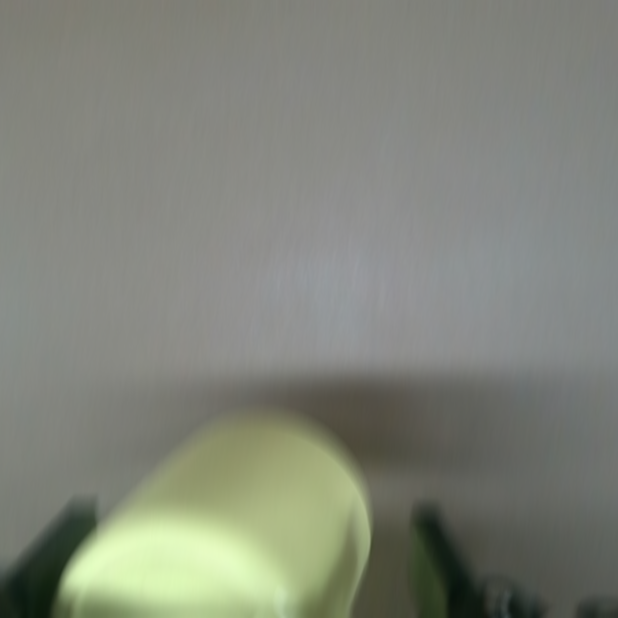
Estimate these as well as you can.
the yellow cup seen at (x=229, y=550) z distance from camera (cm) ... 10.4
